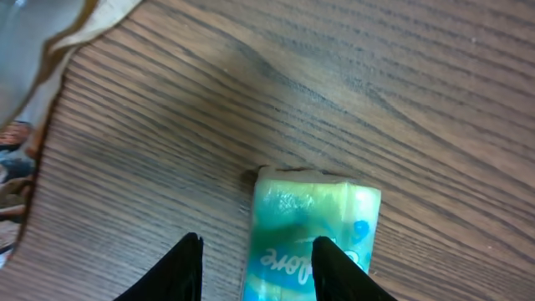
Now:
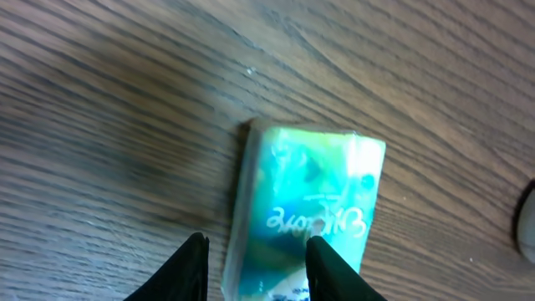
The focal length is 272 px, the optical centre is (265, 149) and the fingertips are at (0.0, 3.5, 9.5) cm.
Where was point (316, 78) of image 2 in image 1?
[394, 132]
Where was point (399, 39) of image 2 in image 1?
[480, 93]
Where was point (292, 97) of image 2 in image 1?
[372, 150]
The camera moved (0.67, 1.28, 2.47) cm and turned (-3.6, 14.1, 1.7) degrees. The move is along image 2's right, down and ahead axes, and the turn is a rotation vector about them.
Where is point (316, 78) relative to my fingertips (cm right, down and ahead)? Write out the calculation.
Match in image 1: (394, 132)
Lens distortion: small
With the camera's turn undone = (394, 132) rotated by (3.6, -14.1, -1.7) degrees = (319, 114)
Parallax in y = 114 − 78 = 36 px
Pixels from centre = 114 − 149 = -35 px
Depth = (focal length × move down − pixels from centre × move ahead) ÷ parallax = (272 × 1.28 − (-35) × 2.47) ÷ 36 = (348.16 − (-86.45)) ÷ 36 = 434.61 ÷ 36 = 12.1 cm
Right of the camera = (x − centre x) × depth ÷ focal length = (316 − 265) × 12.1 ÷ 272 = 2.3 cm
Down from the camera = (y − centre y) × depth ÷ focal length = (78 − 149) × 12.1 ÷ 272 = -3.2 cm
From the fingertips = (right, down, depth) − fingertips = (2.3, -3.2, 12.1) − (0.0, 3.5, 9.5) = (2.3, -6.7, 2.6) cm
If I closed now, would that point be between the fingertips? no
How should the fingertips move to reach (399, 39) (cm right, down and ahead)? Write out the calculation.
Match in image 1: (480, 93)
Lens distortion: small
With the camera's turn undone = (480, 93) rotated by (3.6, -14.1, -1.7) degrees = (388, 79)
Parallax in y = 79 − 39 = 40 px
Pixels from centre = 79 − 149 = -70 px
Depth = (focal length × move down − pixels from centre × move ahead) ÷ parallax = (272 × 1.28 − (-70) × 2.47) ÷ 40 = (348.16 − (-172.9)) ÷ 40 = 521.06 ÷ 40 = 13.0 cm
Right of the camera = (x − centre x) × depth ÷ focal length = (399 − 265) × 13.0 ÷ 272 = 6.4 cm
Down from the camera = (y − centre y) × depth ÷ focal length = (39 − 149) × 13.0 ÷ 272 = -5.3 cm
From the fingertips = (right, down, depth) − fingertips = (6.4, -5.3, 13.0) − (0.0, 3.5, 9.5) = (6.4, -8.8, 3.5) cm
If I closed now, would that point be between the fingertips? no
